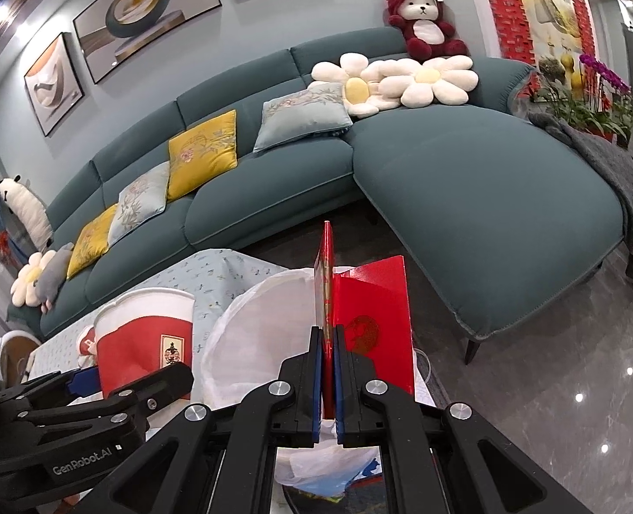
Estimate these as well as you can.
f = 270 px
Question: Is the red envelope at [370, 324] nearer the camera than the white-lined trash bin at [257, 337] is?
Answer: yes

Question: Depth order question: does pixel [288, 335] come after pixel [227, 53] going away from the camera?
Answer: no

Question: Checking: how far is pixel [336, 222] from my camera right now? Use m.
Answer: 1.271 meters

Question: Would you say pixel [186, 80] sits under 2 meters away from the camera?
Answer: yes

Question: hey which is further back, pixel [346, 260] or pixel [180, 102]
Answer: pixel [180, 102]

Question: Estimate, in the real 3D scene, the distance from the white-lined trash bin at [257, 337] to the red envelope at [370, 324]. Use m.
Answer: 0.277 meters

